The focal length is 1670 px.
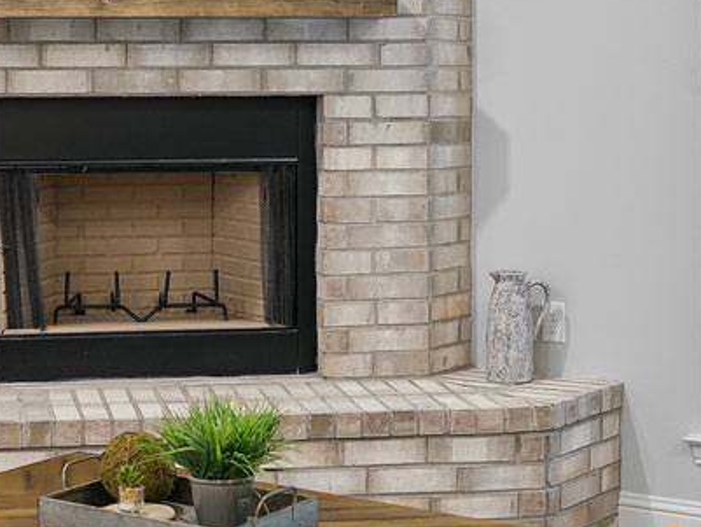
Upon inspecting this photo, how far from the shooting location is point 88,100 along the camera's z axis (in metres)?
4.84

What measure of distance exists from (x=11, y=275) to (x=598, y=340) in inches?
69.1

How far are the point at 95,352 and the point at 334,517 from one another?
1839 mm

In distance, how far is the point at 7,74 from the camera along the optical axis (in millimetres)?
4733

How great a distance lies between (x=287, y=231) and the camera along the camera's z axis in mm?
5020

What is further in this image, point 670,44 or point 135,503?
point 670,44

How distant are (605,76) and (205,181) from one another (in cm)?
124

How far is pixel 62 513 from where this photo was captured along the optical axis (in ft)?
10.1

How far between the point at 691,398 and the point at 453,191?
3.04 feet

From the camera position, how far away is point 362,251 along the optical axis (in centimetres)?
497

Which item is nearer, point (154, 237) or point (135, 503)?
point (135, 503)

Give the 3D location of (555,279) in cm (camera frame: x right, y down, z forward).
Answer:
(61, 5, 508)

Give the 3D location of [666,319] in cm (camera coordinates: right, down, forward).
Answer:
(92, 16, 492)

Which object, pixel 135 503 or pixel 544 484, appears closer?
pixel 135 503

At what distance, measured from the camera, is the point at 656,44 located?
485cm

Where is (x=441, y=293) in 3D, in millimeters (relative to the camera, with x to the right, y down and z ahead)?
(273, 89, 5076)

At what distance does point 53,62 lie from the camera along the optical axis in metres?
4.75

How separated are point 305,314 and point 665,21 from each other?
1.35m

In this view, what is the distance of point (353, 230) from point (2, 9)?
121cm

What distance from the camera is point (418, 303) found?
5.01 m

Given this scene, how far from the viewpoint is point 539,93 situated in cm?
504
